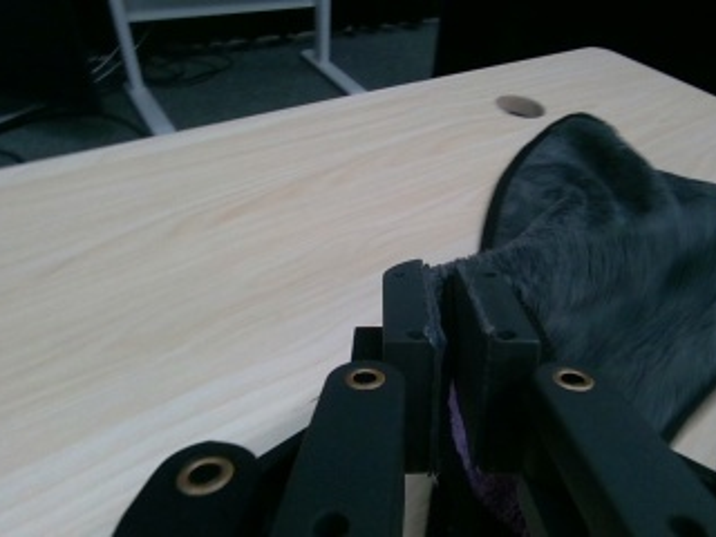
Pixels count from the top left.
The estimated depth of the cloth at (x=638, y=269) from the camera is 0.272m.
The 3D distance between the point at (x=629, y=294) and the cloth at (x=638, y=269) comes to 0.019m.
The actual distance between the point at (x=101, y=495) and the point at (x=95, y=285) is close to 0.119m.
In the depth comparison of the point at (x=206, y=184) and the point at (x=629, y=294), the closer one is the point at (x=629, y=294).
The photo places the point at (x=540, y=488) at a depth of 0.070m.
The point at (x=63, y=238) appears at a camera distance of 0.298m.
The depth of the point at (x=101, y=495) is 0.193m.
